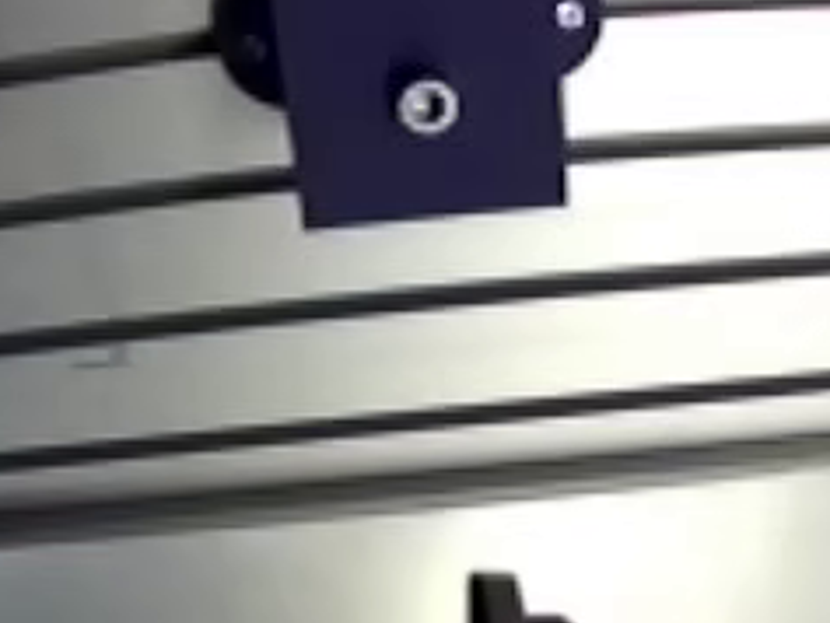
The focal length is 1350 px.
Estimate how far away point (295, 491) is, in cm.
50.7
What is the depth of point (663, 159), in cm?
43.4
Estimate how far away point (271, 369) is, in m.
0.48
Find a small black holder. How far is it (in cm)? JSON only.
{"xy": [407, 19], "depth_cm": 33.6}
